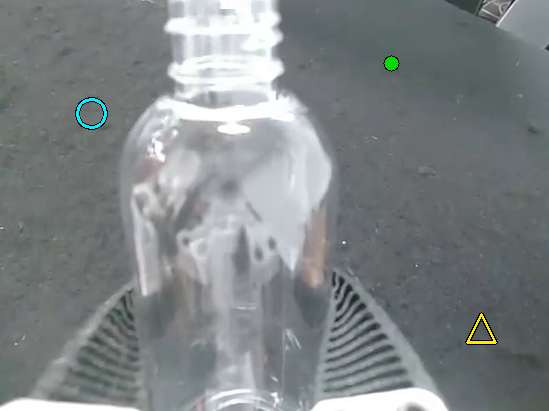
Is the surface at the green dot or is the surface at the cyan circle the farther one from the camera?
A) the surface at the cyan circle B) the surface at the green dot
B) the surface at the green dot
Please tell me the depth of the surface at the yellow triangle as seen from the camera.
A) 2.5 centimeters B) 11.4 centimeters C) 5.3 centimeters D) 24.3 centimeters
D) 24.3 centimeters
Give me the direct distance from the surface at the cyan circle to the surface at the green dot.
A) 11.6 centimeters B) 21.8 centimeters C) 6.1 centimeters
B) 21.8 centimeters
